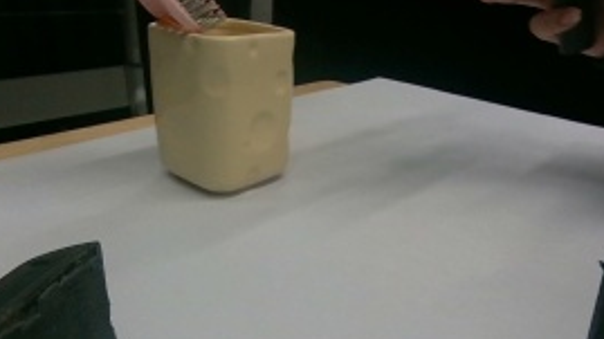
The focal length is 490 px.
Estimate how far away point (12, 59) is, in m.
1.70
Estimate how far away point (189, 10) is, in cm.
31.5
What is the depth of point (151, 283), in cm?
26.4
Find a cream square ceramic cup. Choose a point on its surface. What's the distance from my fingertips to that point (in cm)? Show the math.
Where the fingertips would meet: at (347, 272), depth ≈ 11.2 cm
Cream square ceramic cup: at (221, 68), depth ≈ 31.4 cm
Forward = object depth − fingertip depth = 31.4 − 11.2 = 20.2 cm
Right of the fingertips ≈ -6.2 cm
Down from the fingertips ≈ -12.0 cm
Total distance = √(forward² + right² + down²) = √(20.2² + (-6.2)² + (-12.0)²) = 24.3 cm
